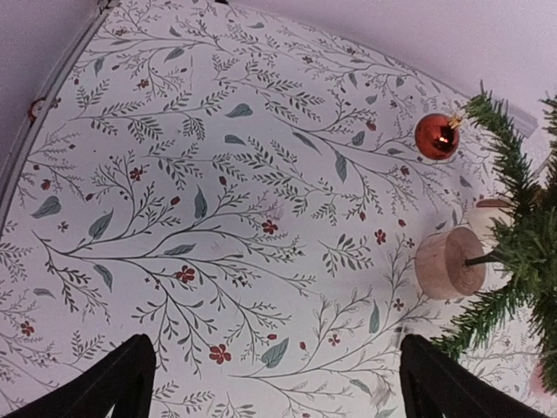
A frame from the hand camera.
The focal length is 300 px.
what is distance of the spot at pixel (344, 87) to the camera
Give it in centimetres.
About 38.1 centimetres from the camera.
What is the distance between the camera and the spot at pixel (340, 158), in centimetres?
Estimated at 33.7 centimetres.
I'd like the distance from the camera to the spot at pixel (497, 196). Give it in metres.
About 0.418 metres from the camera.
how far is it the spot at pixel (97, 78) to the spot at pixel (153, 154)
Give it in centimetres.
Close to 13.1 centimetres.
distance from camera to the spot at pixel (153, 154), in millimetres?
Around 274 millimetres.
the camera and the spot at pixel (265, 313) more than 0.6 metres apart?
nope
